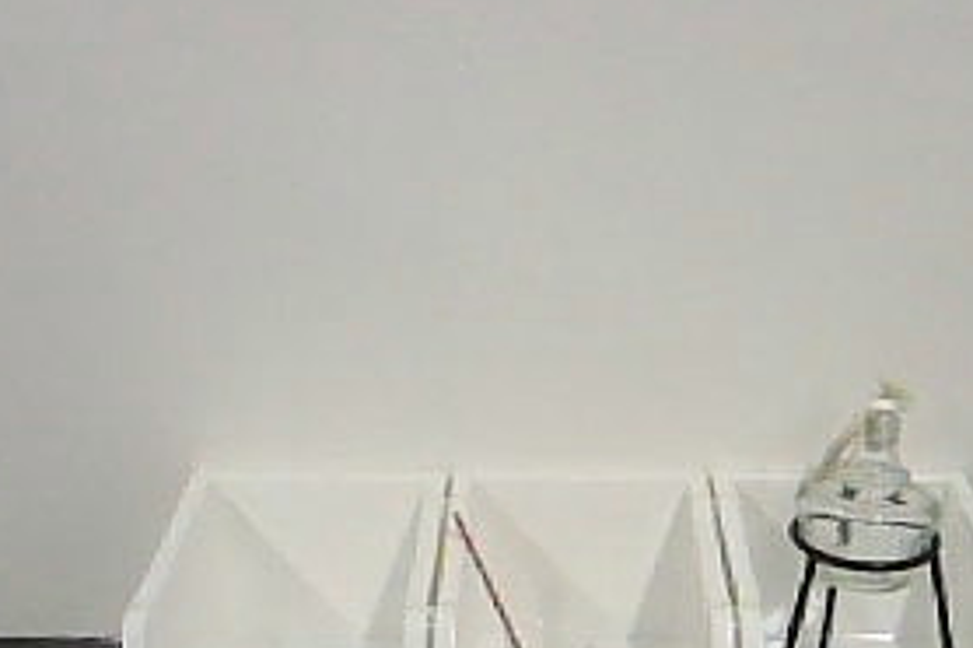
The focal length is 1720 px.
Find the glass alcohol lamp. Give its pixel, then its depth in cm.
(862, 509), 93.0 cm
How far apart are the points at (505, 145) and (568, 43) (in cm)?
6.6
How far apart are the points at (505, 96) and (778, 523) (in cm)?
29.8
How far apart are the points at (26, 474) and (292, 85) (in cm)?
29.0
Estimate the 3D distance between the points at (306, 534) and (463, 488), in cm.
10.0
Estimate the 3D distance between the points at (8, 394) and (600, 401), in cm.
35.1
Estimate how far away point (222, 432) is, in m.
1.032
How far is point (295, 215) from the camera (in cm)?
97.8
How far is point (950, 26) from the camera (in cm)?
94.2
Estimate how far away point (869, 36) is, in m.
0.941
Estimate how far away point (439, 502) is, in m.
1.021
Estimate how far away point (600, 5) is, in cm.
93.4
